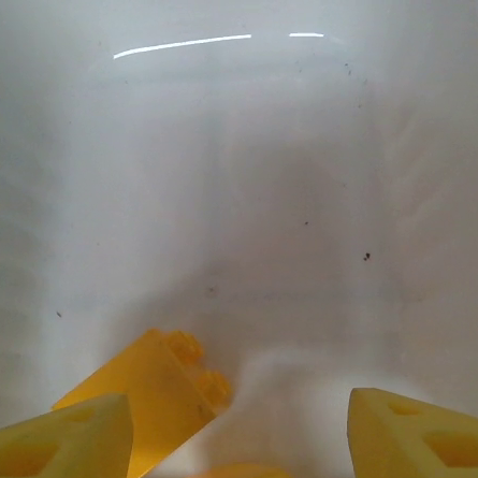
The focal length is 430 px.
Does reaching the white container located at <291, 178> mean moving the hand left or right?
=> Right
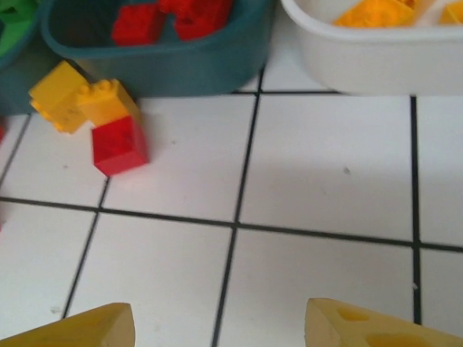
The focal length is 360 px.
Does reaching the yellow brick located at <104, 102> mean moving the hand left or right?
=> Left
